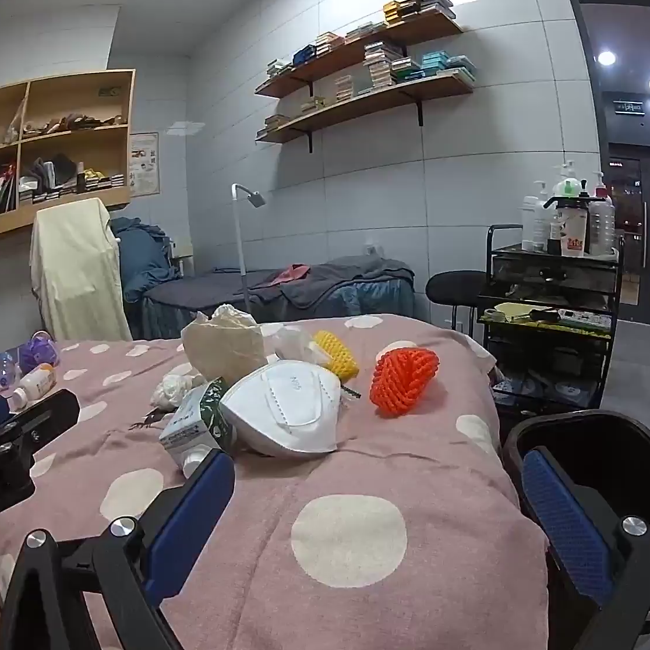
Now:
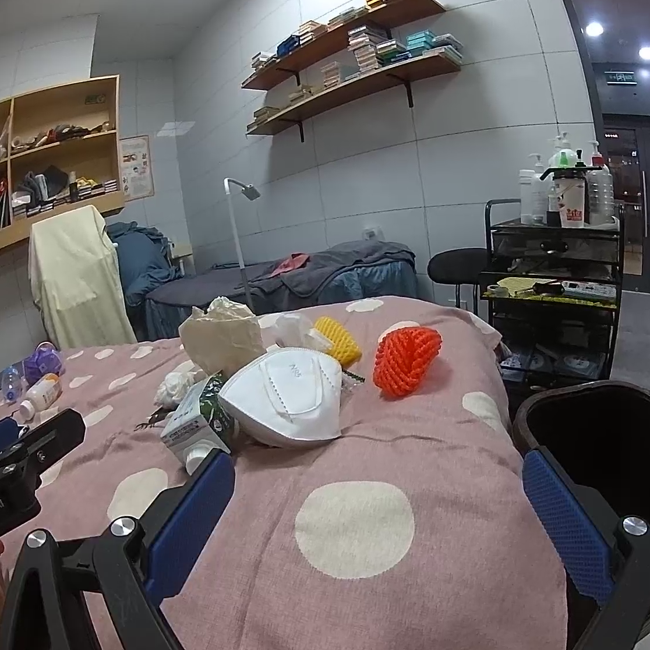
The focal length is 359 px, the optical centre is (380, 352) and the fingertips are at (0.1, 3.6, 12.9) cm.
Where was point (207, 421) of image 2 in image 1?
[207, 427]
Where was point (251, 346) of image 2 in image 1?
[253, 355]
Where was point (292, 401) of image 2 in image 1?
[292, 412]
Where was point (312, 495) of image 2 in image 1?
[308, 505]
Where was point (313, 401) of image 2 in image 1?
[312, 414]
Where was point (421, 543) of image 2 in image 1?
[413, 556]
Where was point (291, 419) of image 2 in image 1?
[290, 430]
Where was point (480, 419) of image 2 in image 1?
[472, 441]
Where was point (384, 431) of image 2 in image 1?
[378, 448]
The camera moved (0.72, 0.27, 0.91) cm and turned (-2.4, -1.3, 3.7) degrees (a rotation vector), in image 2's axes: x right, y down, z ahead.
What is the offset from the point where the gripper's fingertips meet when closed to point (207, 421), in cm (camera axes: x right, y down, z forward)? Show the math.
In image 1: (207, 427)
Lens distortion: large, but it mostly cancels out here
Without the rotation = (207, 427) rotated by (2.4, 1.3, -3.7) degrees = (223, 421)
Shift in x = 223 − 207 = 16 px
Pixels from centre = 223 − 380 = -157 px
Depth = (focal length × move right − pixels from centre × move ahead) / shift = (359 × 0.72 − (-157) × 0.91) / 16 = (258.48 − (-142.87)) / 16 = 401.35 / 16 = 25.1 cm
Right of the camera ≈ -13.4 cm
Down from the camera ≈ 5.4 cm
From the fingertips = (right, down, depth) − fingertips = (-13.4, 5.4, 25.1) − (0.1, 3.6, 12.9) = (-13.5, 1.8, 12.2) cm
Is that point where the fingertips would close? no
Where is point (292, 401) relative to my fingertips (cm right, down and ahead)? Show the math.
In image 1: (292, 412)
Lens distortion: too large to triangulate
Estimated depth ≈ 28.0 cm
Right of the camera ≈ -7.0 cm
Down from the camera ≈ 3.9 cm
From the fingertips = (right, down, depth) − fingertips = (-7.0, 3.9, 28.0) − (0.1, 3.6, 12.9) = (-7.1, 0.3, 15.1) cm
Is that point where the fingertips would close? no
